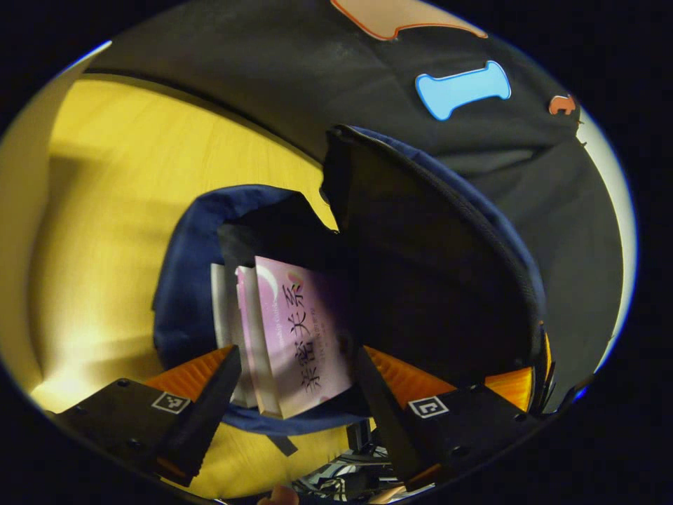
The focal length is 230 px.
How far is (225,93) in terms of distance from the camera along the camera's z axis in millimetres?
264

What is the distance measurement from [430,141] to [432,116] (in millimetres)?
73

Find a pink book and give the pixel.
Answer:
[303, 337]

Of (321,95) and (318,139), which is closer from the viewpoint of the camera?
(321,95)

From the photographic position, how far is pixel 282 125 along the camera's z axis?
377mm

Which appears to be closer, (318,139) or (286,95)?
(286,95)

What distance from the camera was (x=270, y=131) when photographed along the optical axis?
0.401m

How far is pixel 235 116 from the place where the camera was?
0.340 m

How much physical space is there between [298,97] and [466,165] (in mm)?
405

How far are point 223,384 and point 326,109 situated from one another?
18.06 inches

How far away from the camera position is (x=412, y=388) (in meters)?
0.088

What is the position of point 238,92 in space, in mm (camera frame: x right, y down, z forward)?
(-156, -324, 271)

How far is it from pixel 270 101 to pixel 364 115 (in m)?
0.177

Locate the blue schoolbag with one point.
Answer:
(191,280)

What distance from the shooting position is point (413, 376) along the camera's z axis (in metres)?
0.101

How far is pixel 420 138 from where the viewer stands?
0.388 m

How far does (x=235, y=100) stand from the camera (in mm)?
292

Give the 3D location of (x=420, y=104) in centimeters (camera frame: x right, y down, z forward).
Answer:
(16.8, -30.3, 30.2)

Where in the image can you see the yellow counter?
(121, 210)

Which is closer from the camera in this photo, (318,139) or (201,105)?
(201,105)
